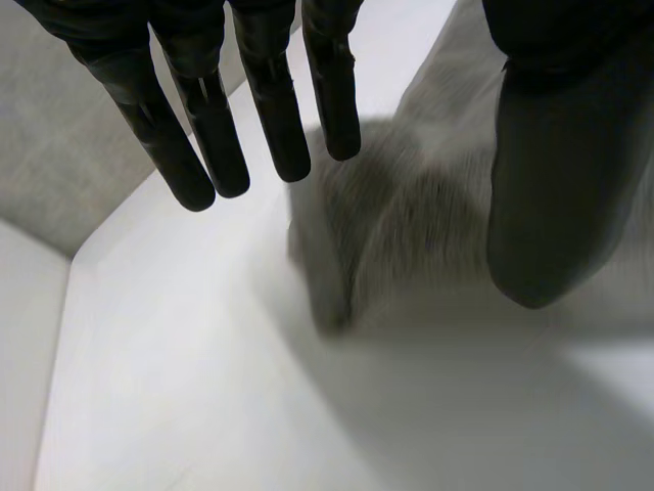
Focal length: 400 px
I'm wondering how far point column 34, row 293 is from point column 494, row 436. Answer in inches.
around 21.6 inches

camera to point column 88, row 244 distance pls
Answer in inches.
around 24.4 inches

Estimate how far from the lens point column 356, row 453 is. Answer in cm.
around 17.8 centimeters

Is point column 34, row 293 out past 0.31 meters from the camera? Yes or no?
yes

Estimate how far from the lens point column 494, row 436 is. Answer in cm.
around 15.3 centimeters

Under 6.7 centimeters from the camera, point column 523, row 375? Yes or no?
no

